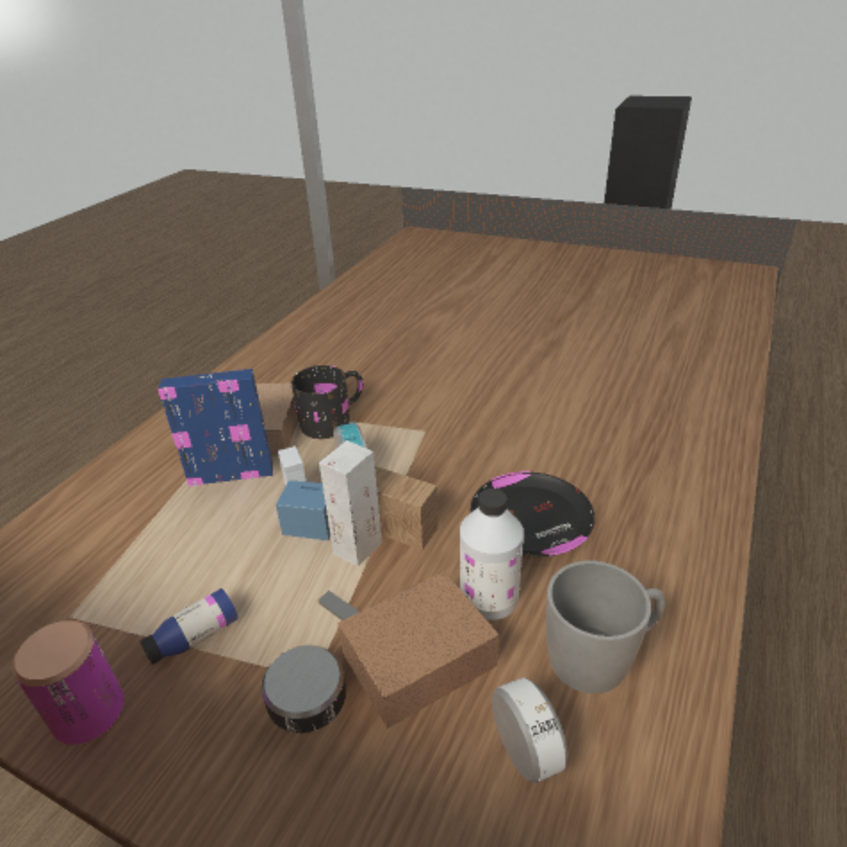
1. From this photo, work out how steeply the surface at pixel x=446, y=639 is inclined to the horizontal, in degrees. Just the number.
0
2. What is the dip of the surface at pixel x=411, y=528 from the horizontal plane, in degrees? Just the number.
90
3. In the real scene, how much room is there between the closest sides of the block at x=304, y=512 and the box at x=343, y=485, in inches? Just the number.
1
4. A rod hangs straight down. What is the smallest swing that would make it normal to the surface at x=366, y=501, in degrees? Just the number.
90
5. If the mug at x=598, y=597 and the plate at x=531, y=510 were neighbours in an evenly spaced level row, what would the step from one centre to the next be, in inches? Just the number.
9
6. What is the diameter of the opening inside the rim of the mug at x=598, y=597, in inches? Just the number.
4
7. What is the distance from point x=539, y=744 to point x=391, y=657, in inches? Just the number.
7
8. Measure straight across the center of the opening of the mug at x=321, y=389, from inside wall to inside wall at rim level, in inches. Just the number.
3
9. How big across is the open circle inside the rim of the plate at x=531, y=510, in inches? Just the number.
6
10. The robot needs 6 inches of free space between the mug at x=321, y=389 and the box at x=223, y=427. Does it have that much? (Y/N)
N
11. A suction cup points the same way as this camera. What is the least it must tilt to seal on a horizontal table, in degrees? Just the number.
55
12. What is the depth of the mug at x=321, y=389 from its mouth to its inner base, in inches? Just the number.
3
